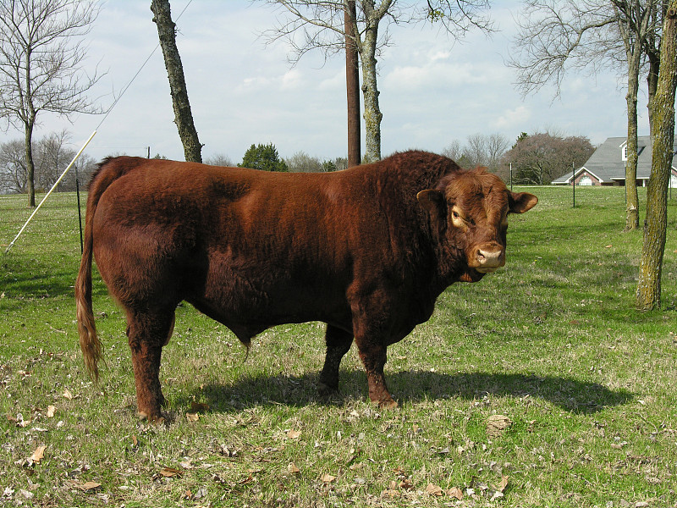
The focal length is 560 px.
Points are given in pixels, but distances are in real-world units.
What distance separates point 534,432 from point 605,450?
0.65m

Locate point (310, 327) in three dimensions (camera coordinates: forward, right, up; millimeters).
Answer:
(9945, -489, -1301)

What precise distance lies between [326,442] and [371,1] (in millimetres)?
12499

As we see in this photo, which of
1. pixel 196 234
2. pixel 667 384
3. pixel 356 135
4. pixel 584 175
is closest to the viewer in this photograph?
pixel 196 234

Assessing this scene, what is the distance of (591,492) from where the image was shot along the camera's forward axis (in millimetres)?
4422

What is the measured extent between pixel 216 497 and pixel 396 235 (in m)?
2.92

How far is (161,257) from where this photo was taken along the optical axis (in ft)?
17.0

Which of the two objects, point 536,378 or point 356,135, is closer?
point 536,378

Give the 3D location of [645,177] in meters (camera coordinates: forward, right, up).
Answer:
(63.25, 34.66, 8.65)

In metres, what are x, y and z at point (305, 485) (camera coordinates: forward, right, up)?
(4.40, -0.26, -1.82)

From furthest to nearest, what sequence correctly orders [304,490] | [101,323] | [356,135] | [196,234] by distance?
[356,135] > [101,323] > [196,234] > [304,490]

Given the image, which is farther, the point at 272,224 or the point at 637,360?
the point at 637,360

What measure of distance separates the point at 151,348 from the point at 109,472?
119cm

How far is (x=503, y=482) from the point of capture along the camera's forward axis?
14.8ft

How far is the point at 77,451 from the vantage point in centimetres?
487

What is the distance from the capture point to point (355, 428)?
5457 mm

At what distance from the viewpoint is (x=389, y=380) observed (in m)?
6.96

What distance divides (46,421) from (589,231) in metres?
21.2

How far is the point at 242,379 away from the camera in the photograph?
6.87 m

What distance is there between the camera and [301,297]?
5629mm

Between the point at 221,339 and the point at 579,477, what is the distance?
5.83m

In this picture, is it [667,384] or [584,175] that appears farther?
[584,175]

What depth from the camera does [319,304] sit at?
570 cm
